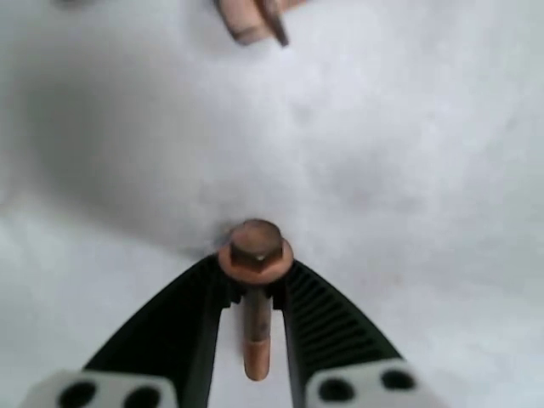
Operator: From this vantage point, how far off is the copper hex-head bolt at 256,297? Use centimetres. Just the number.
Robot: 12.2
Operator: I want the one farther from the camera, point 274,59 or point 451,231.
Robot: point 451,231
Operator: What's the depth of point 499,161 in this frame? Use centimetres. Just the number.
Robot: 11.4
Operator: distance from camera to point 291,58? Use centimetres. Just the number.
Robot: 10.4
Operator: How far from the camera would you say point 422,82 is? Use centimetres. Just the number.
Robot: 10.4
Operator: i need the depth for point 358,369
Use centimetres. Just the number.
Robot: 7.9
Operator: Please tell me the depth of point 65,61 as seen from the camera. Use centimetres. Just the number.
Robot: 10.8
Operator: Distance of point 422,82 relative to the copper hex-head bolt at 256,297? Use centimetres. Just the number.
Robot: 7.9
